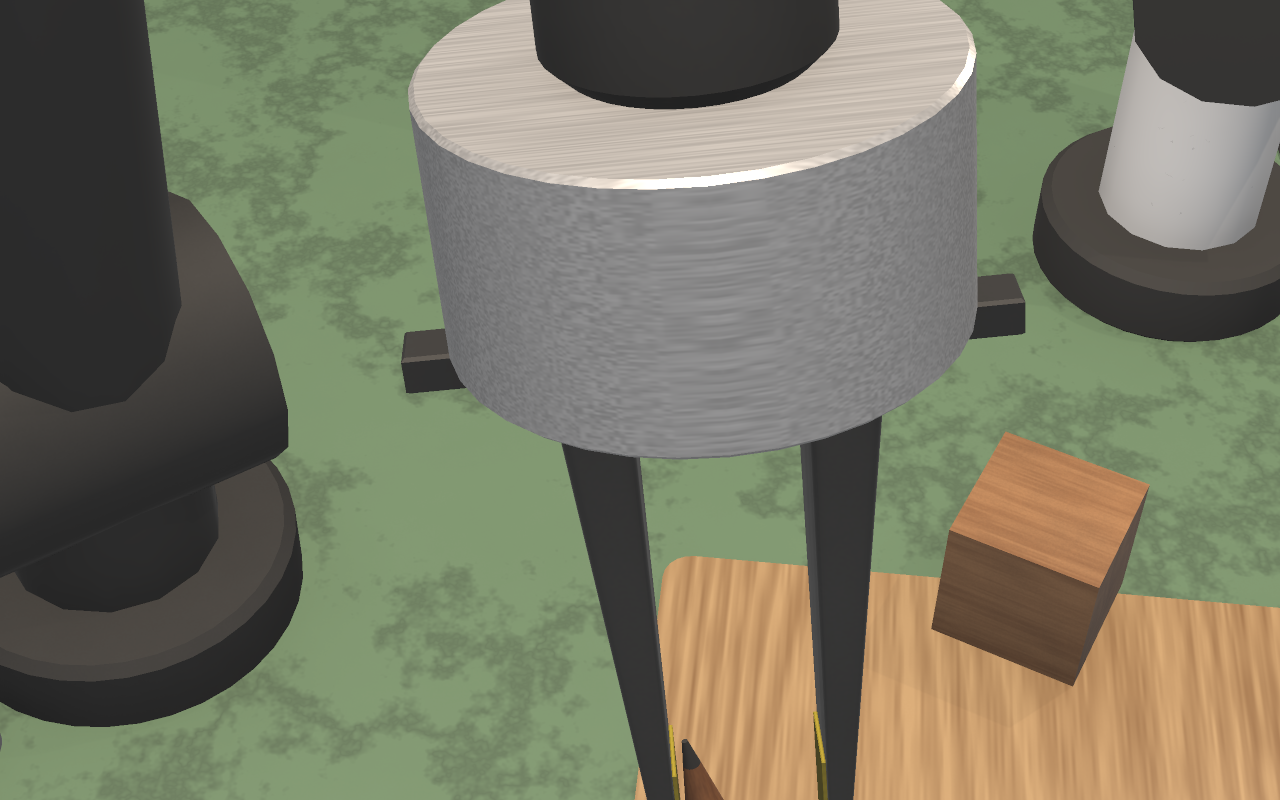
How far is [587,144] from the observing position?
0.832 feet

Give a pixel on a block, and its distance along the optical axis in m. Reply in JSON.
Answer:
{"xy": [1038, 557], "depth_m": 0.737}

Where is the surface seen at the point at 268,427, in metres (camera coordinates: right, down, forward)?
(-0.128, 0.009, 0.711)

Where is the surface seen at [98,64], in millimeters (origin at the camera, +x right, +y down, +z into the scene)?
(-150, -93, 571)

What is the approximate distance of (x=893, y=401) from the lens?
268mm

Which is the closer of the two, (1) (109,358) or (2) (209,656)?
(1) (109,358)

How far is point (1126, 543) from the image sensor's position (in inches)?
29.99

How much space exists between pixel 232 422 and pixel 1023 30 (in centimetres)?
54.3

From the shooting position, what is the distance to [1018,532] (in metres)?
0.746

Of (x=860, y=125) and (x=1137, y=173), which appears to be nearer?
(x=860, y=125)

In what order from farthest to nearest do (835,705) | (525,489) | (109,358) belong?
(525,489) → (109,358) → (835,705)

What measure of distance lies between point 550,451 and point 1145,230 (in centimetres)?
27.9

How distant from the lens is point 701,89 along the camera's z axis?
10.05 inches

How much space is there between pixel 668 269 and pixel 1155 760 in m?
0.548

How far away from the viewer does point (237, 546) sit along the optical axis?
767 millimetres

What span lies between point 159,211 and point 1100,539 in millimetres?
350

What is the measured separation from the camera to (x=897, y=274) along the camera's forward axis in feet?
0.850

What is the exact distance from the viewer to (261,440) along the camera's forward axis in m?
0.715
